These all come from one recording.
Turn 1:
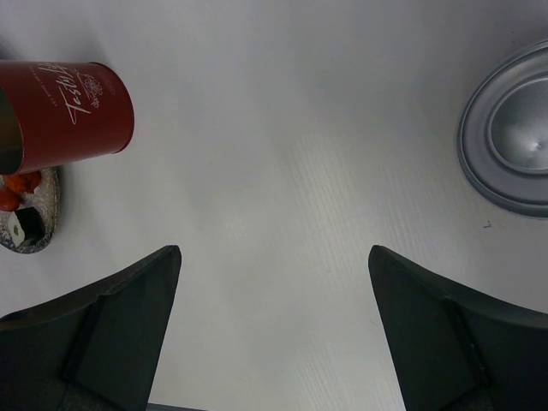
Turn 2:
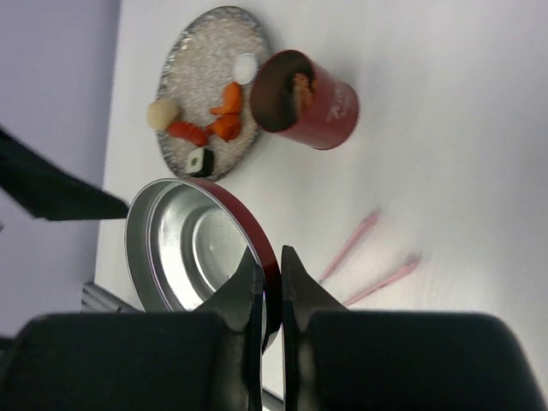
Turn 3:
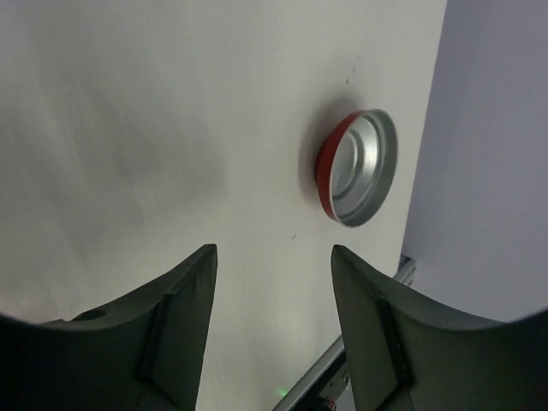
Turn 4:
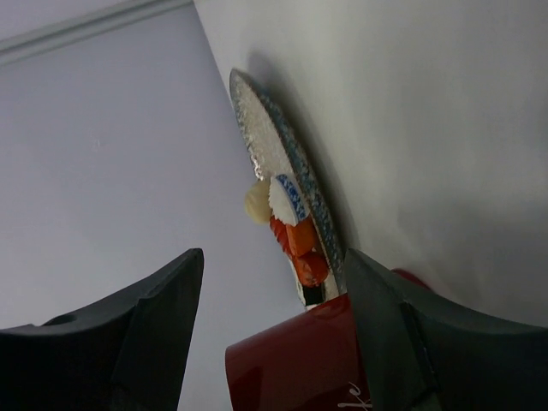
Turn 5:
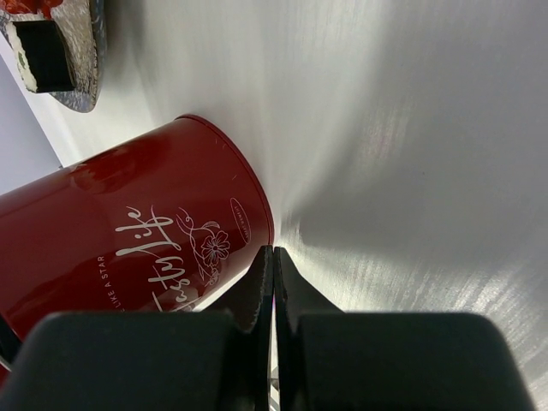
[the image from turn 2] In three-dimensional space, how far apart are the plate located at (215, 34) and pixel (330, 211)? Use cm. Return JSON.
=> {"estimate_cm": 35.0}
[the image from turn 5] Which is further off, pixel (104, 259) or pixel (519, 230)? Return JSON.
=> {"estimate": "pixel (104, 259)"}
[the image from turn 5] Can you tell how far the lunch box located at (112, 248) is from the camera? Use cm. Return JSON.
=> {"estimate_cm": 11.4}
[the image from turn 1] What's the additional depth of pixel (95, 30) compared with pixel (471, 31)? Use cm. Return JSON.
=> {"estimate_cm": 11.5}
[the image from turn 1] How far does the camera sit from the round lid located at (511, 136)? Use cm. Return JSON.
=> {"estimate_cm": 18.8}
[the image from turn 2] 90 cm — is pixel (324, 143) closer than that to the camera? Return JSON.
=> {"estimate": true}
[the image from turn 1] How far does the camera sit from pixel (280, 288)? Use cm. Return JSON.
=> {"estimate_cm": 30.1}
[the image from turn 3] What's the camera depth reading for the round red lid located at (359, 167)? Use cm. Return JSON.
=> {"estimate_cm": 28.9}
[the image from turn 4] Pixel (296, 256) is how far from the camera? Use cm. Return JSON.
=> {"estimate_cm": 30.8}
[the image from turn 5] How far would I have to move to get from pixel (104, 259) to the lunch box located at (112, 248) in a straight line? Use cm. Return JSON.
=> {"estimate_cm": 0.5}
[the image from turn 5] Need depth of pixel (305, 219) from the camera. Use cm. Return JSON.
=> {"estimate_cm": 13.5}
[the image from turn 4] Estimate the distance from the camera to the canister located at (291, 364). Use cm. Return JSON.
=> {"estimate_cm": 14.4}
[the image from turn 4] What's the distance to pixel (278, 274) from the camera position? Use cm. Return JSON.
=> {"estimate_cm": 85.0}
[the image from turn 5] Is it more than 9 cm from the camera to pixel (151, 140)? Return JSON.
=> {"estimate": true}
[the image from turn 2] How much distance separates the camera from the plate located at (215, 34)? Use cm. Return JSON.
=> {"estimate_cm": 53.3}
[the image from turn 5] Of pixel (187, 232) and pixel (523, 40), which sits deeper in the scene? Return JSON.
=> {"estimate": "pixel (187, 232)"}
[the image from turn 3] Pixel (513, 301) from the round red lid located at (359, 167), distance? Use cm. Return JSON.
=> {"estimate_cm": 38.0}
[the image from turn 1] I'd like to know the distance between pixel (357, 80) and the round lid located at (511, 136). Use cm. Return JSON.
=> {"estimate_cm": 9.5}
